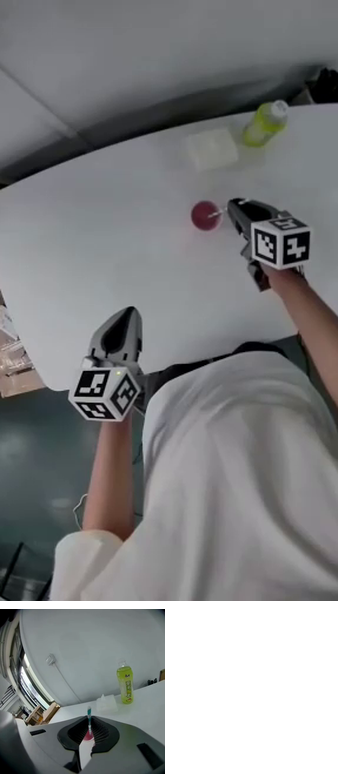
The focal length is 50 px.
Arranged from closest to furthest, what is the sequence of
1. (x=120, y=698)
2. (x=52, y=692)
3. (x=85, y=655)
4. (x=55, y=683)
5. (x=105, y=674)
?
(x=120, y=698) < (x=85, y=655) < (x=105, y=674) < (x=55, y=683) < (x=52, y=692)

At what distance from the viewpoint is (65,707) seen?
52.6cm

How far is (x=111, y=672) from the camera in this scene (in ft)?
1.04

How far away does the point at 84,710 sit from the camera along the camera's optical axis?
1.114 ft

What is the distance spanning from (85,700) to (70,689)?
198 millimetres

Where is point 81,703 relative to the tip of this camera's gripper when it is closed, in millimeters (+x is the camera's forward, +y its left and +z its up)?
(313, 21, -55)

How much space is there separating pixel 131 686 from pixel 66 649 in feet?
1.57

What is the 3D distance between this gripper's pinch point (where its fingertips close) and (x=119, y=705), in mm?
209

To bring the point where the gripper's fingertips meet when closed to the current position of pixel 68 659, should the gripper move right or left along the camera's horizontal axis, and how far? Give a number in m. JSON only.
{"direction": "left", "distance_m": 0.126}

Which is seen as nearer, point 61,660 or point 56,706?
point 61,660

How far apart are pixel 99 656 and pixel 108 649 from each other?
87 mm

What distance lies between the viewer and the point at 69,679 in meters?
0.45

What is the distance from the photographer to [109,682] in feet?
1.19

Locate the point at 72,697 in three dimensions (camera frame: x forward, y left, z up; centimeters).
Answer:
(56.5, 12.2, -7.3)

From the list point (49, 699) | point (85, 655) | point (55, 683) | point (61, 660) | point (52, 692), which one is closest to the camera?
point (85, 655)

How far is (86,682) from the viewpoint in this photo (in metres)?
0.42

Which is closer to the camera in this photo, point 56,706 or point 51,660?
point 51,660

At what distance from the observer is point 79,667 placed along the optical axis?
36.6cm

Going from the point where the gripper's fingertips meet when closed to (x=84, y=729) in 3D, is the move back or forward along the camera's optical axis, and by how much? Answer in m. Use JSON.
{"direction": "back", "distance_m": 0.018}

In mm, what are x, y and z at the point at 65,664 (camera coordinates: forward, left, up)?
(380, 152, 230)

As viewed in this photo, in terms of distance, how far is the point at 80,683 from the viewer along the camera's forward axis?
1.451 feet

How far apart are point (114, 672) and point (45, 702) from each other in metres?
1.78

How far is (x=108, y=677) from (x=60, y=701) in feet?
2.04

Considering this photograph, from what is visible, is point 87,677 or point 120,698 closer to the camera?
point 120,698

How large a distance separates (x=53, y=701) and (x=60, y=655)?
1284 mm

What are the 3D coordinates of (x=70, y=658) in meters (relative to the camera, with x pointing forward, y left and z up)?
(0.342, 0.102, 0.262)

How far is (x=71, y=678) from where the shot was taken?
17.35 inches
